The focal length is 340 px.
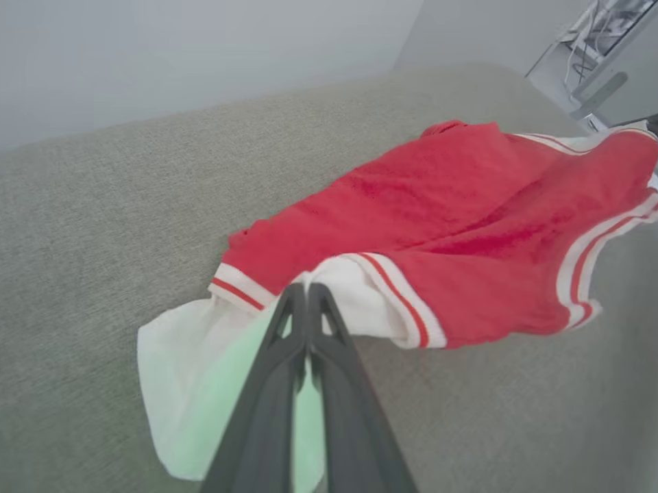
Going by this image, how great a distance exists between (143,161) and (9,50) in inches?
7.66

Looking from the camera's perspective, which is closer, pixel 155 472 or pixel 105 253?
pixel 155 472

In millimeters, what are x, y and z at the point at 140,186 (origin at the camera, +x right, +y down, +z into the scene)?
(-136, -43, 235)

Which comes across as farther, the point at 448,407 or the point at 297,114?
the point at 297,114

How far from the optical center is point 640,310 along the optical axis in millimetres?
357

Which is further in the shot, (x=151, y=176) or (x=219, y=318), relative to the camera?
(x=151, y=176)

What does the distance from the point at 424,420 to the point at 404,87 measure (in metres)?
0.380

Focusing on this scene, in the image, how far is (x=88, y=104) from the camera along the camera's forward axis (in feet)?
1.187

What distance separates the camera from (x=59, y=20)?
0.284 meters

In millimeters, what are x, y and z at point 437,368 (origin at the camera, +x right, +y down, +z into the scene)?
(74, 83, 236)

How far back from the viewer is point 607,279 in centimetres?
35.8

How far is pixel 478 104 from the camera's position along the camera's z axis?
1.532ft

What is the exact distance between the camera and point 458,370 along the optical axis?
241mm

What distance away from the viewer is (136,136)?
261mm

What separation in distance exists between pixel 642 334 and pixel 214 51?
56.7cm

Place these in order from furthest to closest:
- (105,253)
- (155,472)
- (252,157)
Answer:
(252,157) > (105,253) > (155,472)

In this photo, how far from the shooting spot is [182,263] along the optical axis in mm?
212

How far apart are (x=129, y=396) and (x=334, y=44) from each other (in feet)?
1.736

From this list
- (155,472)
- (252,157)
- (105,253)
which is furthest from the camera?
(252,157)

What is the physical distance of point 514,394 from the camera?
9.87 inches

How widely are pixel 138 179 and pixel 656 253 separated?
57.4 centimetres

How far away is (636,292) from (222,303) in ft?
1.407

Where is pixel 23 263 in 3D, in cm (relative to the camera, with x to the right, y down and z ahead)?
(-17.8, 1.0, 18.4)
